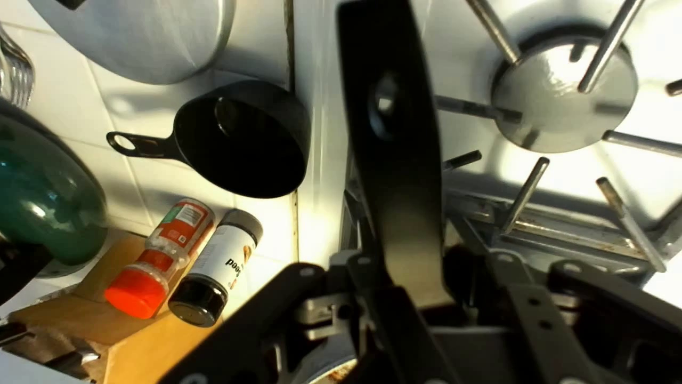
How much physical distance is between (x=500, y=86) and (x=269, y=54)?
0.507 feet

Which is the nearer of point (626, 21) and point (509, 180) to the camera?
point (626, 21)

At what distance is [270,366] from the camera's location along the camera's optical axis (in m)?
0.09

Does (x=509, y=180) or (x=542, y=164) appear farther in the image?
(x=509, y=180)

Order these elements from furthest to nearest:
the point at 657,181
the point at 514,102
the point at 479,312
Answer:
the point at 657,181, the point at 514,102, the point at 479,312

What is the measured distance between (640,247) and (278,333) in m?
0.29

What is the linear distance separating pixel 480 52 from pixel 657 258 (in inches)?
7.68

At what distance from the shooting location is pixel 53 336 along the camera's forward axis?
35.4 cm

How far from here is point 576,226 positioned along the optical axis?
0.31 metres

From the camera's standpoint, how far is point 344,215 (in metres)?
0.37

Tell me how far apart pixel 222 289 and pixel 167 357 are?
7.31 inches

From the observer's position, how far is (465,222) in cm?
15.6

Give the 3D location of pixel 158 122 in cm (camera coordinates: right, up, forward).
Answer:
(-16.3, 6.4, 34.3)

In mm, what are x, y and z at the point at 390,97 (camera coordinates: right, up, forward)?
(13, 28, 111)

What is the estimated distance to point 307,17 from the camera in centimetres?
24.9

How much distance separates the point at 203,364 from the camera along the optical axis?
0.08 meters

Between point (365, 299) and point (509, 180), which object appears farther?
point (509, 180)

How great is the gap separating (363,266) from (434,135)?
46 millimetres

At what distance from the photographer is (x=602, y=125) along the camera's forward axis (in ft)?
0.81

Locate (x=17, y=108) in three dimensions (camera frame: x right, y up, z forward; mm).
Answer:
(-314, 83, 376)

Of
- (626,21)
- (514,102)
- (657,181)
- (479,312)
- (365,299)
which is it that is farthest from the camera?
(657,181)

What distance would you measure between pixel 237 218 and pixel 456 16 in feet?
0.87

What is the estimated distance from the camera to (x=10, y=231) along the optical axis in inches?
14.38
